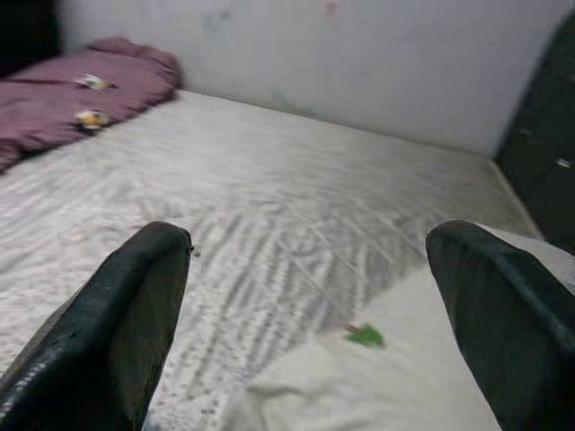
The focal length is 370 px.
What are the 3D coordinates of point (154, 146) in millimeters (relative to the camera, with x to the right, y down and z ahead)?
(-368, -187, 1015)

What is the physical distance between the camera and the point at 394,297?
47.6 cm

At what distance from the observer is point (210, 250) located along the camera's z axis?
687 millimetres

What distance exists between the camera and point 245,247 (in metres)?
0.709

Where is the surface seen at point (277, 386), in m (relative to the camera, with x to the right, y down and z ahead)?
(-0.010, 0.179, 0.378)

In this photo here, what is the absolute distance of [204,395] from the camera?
45.7cm

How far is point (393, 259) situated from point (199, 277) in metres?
0.385

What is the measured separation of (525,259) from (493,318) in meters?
0.014

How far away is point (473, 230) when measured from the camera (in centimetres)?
8.9

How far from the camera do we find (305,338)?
1.812 ft

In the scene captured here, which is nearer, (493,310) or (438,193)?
(493,310)

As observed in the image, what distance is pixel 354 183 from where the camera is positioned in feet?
3.246

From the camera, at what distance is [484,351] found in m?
0.078

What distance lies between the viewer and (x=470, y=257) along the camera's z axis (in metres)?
0.082

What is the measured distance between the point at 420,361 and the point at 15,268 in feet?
2.026

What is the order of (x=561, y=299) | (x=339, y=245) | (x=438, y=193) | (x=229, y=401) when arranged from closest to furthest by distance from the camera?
1. (x=561, y=299)
2. (x=229, y=401)
3. (x=339, y=245)
4. (x=438, y=193)

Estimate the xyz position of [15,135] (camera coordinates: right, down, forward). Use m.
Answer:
(-0.641, -0.187, 0.862)

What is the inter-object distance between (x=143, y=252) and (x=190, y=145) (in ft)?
3.369

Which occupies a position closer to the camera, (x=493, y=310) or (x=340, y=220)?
(x=493, y=310)

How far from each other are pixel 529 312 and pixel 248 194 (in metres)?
0.820

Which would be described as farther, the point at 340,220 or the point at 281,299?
the point at 340,220

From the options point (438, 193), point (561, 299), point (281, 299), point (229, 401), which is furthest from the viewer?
point (438, 193)

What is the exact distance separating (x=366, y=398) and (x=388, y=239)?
49.3cm
